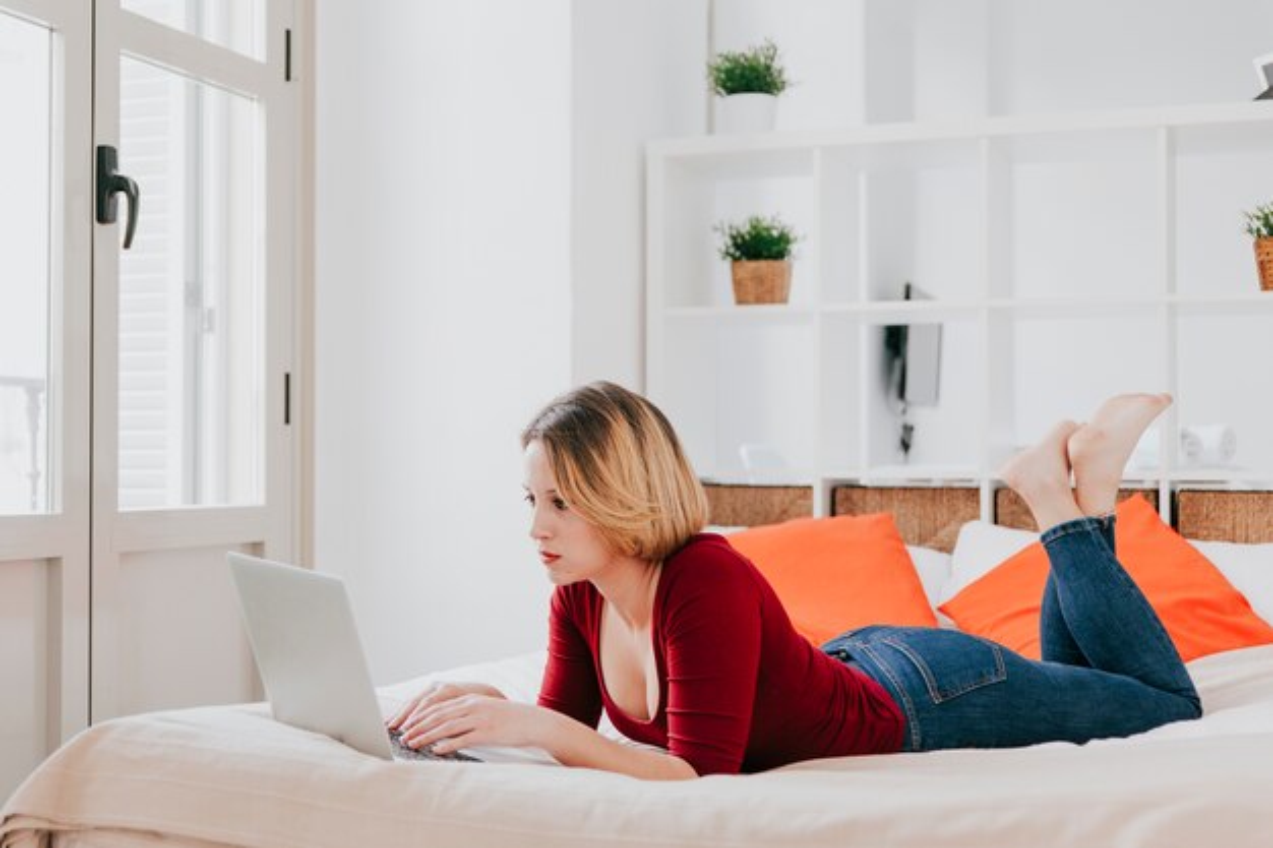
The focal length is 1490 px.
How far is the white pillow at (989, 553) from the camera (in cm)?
303.1
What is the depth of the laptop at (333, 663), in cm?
155.6
